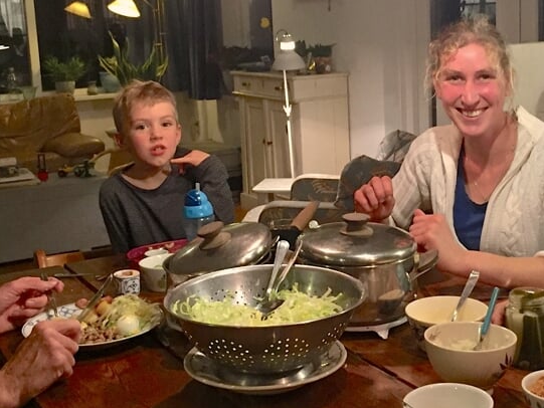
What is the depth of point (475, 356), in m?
1.381
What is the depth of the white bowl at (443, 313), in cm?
164.2
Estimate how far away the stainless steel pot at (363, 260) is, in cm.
167.5
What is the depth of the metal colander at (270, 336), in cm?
139.3
